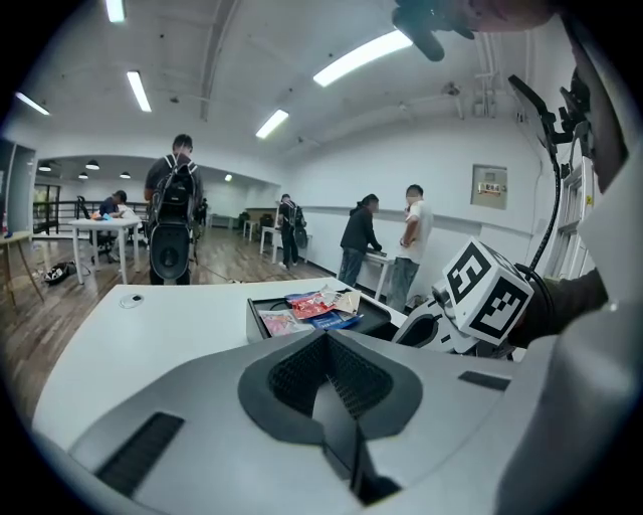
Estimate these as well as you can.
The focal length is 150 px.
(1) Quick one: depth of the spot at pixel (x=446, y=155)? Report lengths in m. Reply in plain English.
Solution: The photo places the spot at pixel (x=446, y=155) at a depth of 1.61 metres.
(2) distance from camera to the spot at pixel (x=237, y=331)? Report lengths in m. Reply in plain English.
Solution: The spot at pixel (x=237, y=331) sits 0.26 metres from the camera.
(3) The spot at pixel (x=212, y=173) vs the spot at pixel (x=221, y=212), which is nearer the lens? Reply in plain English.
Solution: Of the spot at pixel (x=212, y=173) and the spot at pixel (x=221, y=212), the one in front from the camera's view is the spot at pixel (x=212, y=173).
